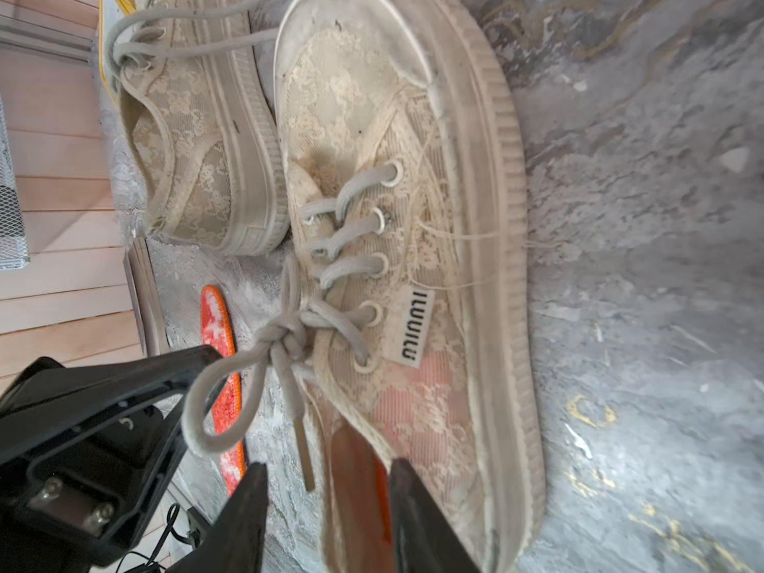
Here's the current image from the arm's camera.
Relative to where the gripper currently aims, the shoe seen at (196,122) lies 8.3 centimeters left and 7.9 centimeters up.
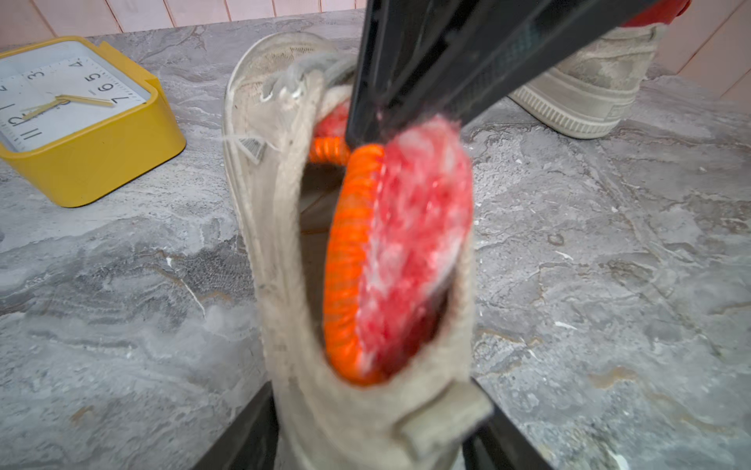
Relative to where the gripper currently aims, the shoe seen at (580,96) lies 20.5 centimeters right and 8.9 centimeters up.
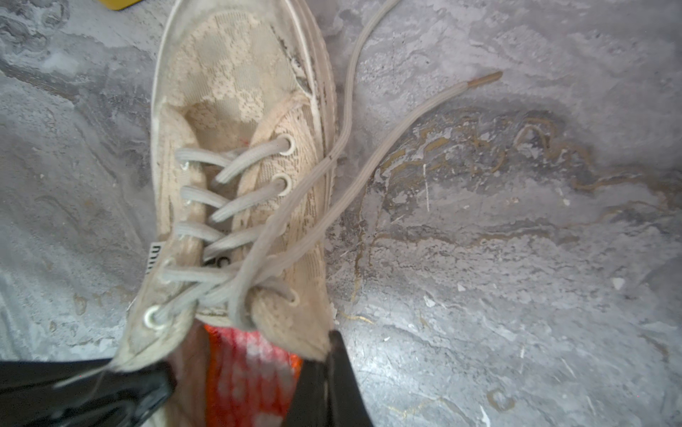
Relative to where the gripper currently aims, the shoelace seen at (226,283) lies 3.7 centimeters left and 2.7 centimeters up.
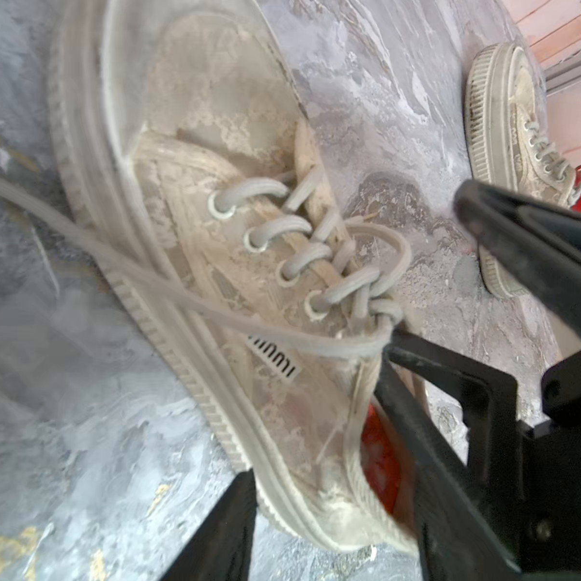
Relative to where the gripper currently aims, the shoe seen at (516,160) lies 17.9 centimeters right and 5.6 centimeters up.
